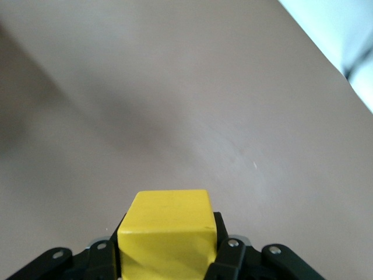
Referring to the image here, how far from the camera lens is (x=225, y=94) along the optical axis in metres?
0.378

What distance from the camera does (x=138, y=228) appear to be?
0.114 m

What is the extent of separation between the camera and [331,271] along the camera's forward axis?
1.344 feet

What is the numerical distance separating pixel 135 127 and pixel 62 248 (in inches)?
11.02

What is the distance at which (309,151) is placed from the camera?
38.9 centimetres

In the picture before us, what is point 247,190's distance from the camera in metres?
0.394

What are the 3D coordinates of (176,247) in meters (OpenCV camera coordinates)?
(-0.006, 0.053, 0.112)

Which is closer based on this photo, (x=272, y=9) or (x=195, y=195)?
(x=195, y=195)

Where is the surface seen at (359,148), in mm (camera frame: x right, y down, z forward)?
(300, 13, 390)

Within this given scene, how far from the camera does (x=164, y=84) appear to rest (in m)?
0.374

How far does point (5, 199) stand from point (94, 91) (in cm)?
24.2

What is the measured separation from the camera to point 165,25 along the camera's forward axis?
365mm

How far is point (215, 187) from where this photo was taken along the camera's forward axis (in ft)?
1.284

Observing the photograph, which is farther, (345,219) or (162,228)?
(345,219)

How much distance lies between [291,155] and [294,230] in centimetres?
13.7

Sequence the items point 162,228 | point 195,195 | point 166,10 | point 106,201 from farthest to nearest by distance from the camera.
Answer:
point 106,201 → point 166,10 → point 195,195 → point 162,228

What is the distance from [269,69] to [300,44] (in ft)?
0.216
